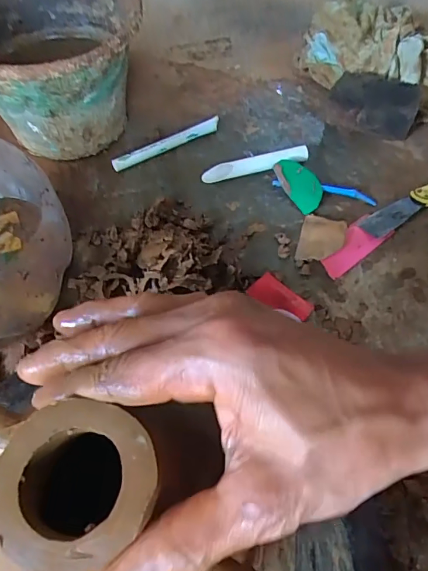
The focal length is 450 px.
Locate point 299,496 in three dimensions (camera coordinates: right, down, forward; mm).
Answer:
(29, 73, 152)

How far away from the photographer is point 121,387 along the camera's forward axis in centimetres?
17.0

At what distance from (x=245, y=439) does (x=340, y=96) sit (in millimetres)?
631

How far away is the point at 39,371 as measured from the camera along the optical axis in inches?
8.12

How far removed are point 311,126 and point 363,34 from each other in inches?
6.42

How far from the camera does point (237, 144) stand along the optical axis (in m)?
0.686

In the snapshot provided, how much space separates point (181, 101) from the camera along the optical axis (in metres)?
0.741

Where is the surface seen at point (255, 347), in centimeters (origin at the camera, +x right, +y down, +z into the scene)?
(1.5, 2.2, 15.8)

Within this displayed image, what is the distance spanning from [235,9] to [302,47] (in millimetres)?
166

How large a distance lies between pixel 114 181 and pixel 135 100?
0.164 m

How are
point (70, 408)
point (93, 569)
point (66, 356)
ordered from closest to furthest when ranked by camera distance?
point (93, 569), point (70, 408), point (66, 356)

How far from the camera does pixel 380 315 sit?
51.5 cm

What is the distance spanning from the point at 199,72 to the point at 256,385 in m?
0.752

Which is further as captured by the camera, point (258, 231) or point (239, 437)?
point (258, 231)

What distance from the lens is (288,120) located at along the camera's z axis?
69.9 centimetres

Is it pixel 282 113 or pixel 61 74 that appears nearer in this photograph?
pixel 61 74

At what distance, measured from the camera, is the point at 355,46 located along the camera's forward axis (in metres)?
0.704

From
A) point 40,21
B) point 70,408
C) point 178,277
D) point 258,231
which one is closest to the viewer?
point 70,408

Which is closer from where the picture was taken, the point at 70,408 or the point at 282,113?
the point at 70,408

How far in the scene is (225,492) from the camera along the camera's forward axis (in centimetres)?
15.5

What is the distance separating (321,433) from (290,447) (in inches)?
0.47

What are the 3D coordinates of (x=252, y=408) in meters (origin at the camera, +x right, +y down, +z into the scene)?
(0.014, 0.043, 0.156)

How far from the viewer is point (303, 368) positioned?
0.162 m
